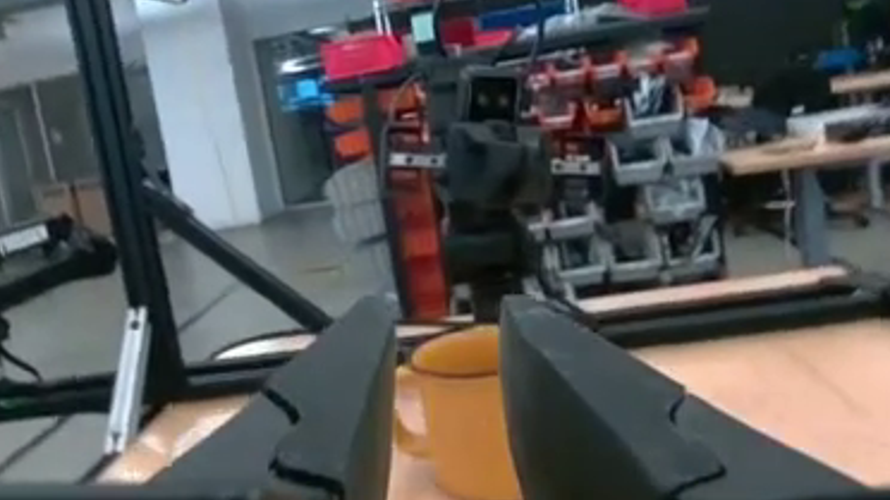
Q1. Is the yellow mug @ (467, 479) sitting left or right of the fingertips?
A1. The yellow mug? right.

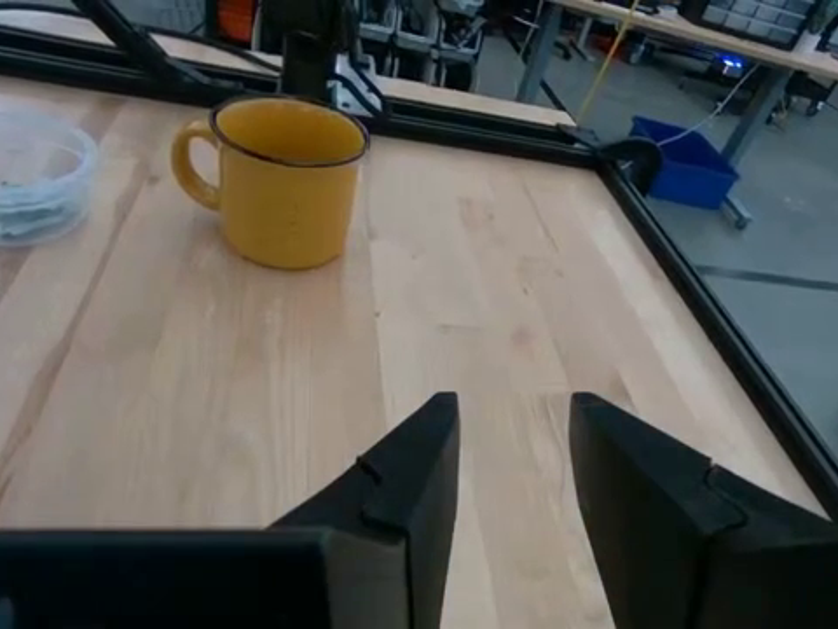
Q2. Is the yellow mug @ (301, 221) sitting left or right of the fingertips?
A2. The yellow mug? left.

